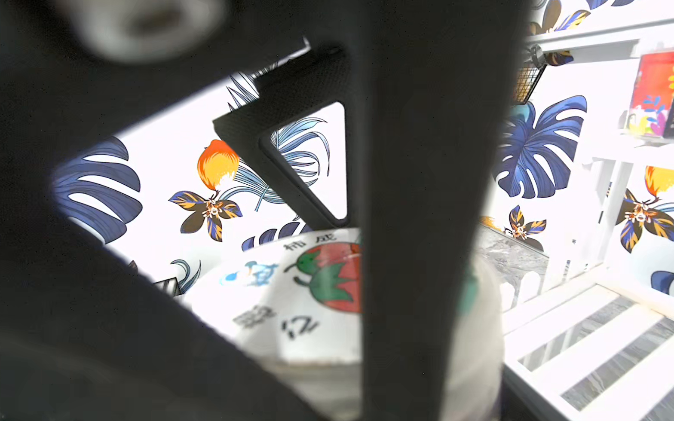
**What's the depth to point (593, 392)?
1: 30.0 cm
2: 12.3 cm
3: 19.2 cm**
3: 19.2 cm

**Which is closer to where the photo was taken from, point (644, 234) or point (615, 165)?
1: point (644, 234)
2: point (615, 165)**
2: point (615, 165)

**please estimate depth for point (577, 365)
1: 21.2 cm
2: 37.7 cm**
1: 21.2 cm

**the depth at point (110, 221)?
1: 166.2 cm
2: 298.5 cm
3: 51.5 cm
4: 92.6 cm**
3: 51.5 cm

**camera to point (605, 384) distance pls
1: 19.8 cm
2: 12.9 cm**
1: 19.8 cm

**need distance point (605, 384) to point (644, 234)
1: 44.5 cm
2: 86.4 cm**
1: 44.5 cm

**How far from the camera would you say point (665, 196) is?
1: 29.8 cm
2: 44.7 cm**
2: 44.7 cm

